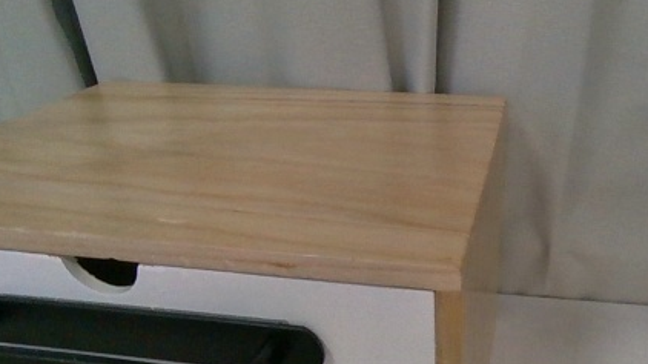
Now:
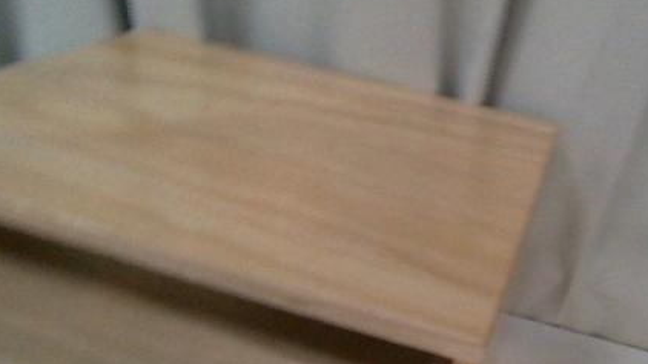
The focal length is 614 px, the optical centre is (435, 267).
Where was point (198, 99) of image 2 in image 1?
[168, 127]
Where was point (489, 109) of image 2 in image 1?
[440, 95]
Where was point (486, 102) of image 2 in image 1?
[436, 90]
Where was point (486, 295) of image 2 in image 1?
[456, 233]
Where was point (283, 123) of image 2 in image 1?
[250, 134]
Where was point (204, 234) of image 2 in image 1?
[191, 225]
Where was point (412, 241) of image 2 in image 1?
[383, 204]
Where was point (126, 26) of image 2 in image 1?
[90, 84]
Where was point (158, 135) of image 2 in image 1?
[136, 160]
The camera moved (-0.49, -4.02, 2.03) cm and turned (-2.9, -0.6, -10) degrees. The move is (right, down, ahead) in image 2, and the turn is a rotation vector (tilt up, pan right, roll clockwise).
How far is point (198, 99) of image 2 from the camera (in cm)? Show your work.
In image 1: (168, 127)
Lens distortion: small
Without the rotation = (168, 127) rotated by (2.9, 0.6, 10) degrees = (203, 50)
Disparity in y = 50 − 99 = -49 px
Pixels from centre = 50 − 267 = -217 px
Depth = (focal length × move down − pixels from centre × move ahead) / disparity = (614 × (-4.02) − (-217) × 2.03) / (-49) = (-2468.28 − (-440.51)) / (-49) = -2027.77 / (-49) = 41.4 cm
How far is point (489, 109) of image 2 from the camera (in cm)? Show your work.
In image 1: (440, 95)
Lens distortion: small
Without the rotation = (440, 95) rotated by (2.9, 0.6, 10) degrees = (480, 65)
Disparity in y = 65 − 109 = -44 px
Pixels from centre = 65 − 267 = -202 px
Depth = (focal length × move down − pixels from centre × move ahead) / disparity = (614 × (-4.02) − (-202) × 2.03) / (-44) = (-2468.28 − (-410.06)) / (-44) = -2058.22 / (-44) = 46.8 cm
